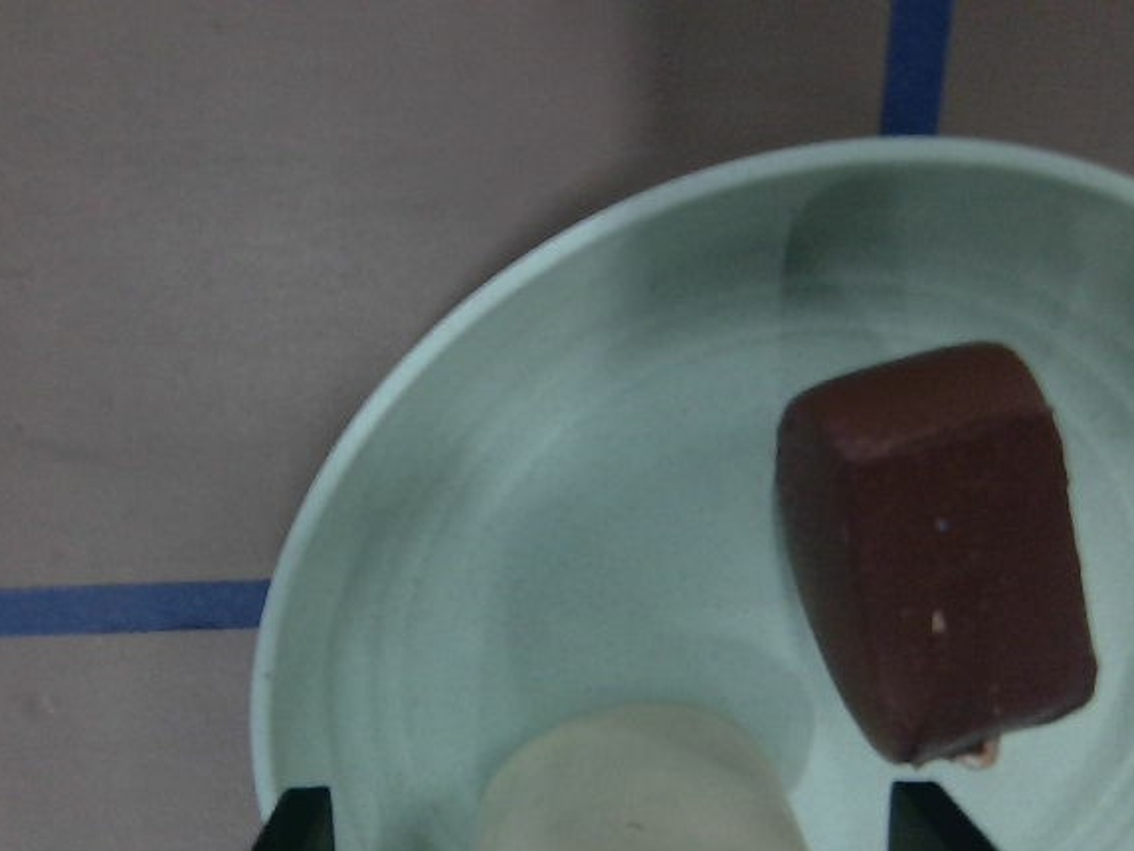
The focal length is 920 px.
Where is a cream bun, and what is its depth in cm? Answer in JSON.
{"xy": [638, 832], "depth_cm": 14.5}
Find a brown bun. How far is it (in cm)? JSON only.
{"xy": [935, 543], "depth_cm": 12.5}
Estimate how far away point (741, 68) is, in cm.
14.6
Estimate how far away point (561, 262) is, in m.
0.130
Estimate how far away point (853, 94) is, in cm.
14.8
